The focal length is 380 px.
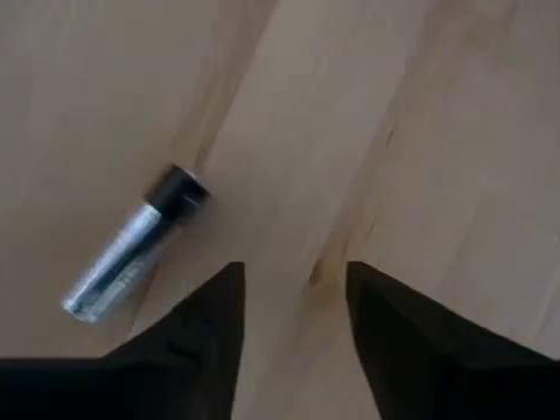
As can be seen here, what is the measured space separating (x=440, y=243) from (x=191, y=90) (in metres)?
0.101

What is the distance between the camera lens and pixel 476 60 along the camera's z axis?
0.447 feet

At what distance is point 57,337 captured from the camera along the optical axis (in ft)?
0.365

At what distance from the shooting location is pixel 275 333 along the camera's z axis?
12.8 centimetres

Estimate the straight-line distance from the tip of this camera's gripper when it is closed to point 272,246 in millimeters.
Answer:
18

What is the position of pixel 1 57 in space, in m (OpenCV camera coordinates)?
(-0.078, -0.043, 0.101)

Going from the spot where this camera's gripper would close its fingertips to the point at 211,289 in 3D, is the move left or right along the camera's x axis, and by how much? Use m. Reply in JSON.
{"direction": "left", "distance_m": 0.019}

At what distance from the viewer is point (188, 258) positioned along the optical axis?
0.388 ft

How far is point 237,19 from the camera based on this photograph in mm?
116

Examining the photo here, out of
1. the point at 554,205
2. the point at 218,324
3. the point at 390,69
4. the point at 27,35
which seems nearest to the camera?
the point at 218,324

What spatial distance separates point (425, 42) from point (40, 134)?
0.415ft

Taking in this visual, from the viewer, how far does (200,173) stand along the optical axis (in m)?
0.117

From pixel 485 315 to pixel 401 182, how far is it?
0.063 meters

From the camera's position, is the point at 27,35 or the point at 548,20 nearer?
the point at 27,35

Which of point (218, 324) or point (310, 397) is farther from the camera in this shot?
point (310, 397)

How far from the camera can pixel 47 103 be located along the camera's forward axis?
10.5cm

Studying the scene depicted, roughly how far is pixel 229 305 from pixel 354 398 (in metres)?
0.086

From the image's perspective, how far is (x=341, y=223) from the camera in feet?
0.425

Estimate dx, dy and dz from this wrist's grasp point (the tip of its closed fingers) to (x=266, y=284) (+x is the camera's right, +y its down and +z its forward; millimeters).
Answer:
(-8, 5, 16)

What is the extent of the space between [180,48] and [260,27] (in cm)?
2.6

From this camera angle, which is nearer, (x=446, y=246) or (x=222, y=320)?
(x=222, y=320)

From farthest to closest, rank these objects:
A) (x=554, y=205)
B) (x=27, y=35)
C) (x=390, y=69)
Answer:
(x=554, y=205) > (x=390, y=69) > (x=27, y=35)

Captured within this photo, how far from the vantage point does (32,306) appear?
0.109 metres

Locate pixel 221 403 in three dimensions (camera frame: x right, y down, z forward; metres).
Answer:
(-0.012, 0.038, 0.073)

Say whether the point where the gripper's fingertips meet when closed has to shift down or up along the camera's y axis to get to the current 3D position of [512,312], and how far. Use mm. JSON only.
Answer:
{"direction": "down", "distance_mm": 19}

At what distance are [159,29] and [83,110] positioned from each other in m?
0.033

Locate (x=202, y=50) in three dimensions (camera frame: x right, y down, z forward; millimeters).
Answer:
(-24, -49, 114)
